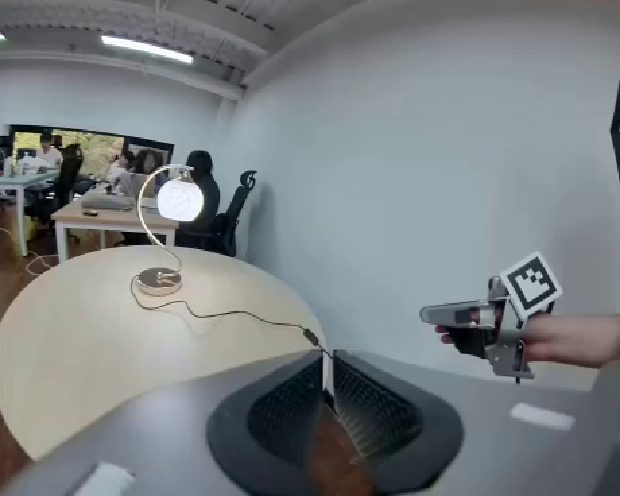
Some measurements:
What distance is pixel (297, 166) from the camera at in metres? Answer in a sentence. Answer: Pixel (297, 166) sits about 1.44 m away.
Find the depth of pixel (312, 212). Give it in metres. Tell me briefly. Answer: 1.28 m or so.
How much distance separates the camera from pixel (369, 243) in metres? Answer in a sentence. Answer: The camera is 0.94 m from pixel (369, 243).
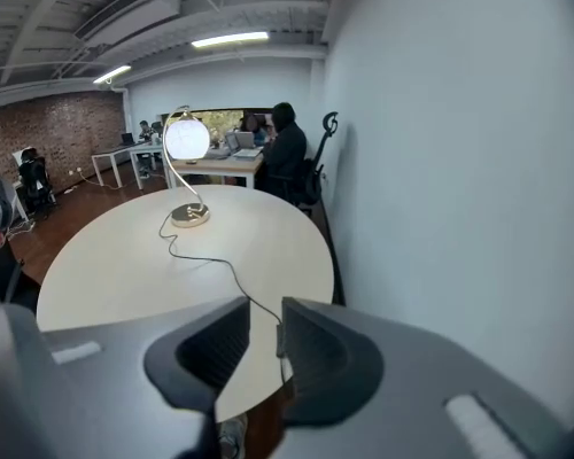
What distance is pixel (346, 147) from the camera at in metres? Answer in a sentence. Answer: Pixel (346, 147) sits about 1.42 m away.
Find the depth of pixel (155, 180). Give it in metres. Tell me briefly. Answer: 2.76 m or so.
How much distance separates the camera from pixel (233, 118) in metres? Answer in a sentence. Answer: The camera is 3.42 m from pixel (233, 118).
